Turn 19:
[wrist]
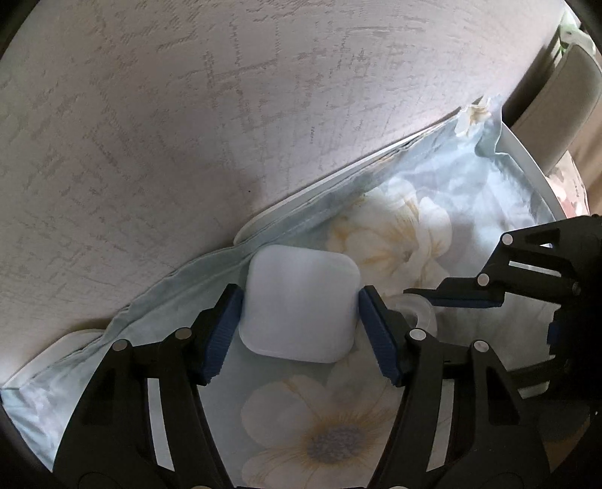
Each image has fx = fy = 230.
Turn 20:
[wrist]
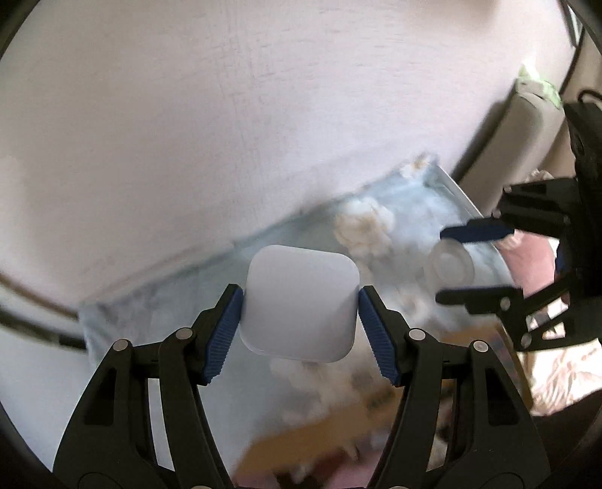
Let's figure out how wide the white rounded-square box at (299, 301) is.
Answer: 5.9 cm.
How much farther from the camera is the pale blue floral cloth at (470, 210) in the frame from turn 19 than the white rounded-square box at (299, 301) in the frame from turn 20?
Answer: 4.7 cm.
